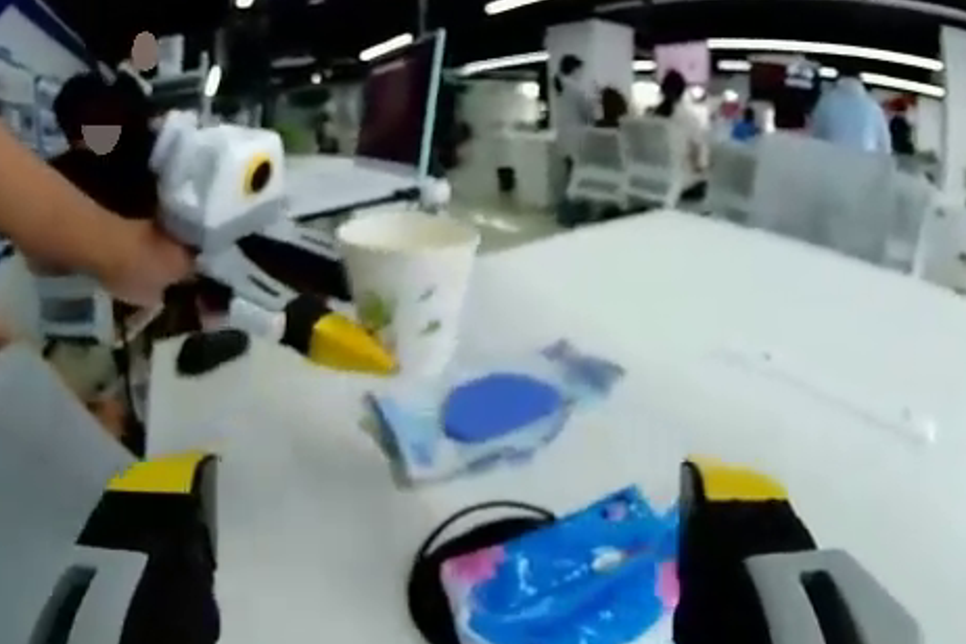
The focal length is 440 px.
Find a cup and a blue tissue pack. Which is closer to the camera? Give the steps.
Cup: pixel (408, 260), depth ≈ 21.1 cm
Blue tissue pack: pixel (484, 417), depth ≈ 35.7 cm
Comparison: 21.1 < 35.7
Closer to the camera: cup
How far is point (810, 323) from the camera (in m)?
0.440
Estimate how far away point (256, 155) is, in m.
0.236
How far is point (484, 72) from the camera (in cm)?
508.0
